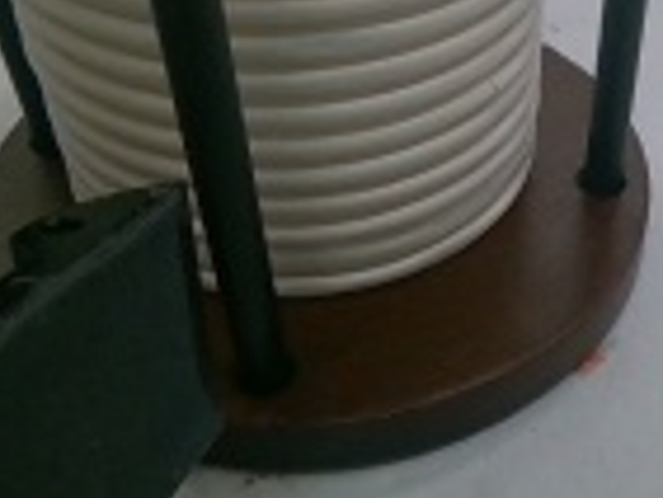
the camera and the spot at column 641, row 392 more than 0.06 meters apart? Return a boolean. true
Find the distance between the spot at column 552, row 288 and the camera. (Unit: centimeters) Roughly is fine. 15 centimeters
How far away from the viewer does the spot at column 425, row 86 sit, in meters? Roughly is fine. 0.13 meters
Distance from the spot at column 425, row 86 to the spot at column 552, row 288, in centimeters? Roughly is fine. 4 centimeters
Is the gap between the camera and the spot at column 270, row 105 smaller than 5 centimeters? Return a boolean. false
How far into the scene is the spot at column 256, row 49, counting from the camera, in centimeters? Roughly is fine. 13 centimeters
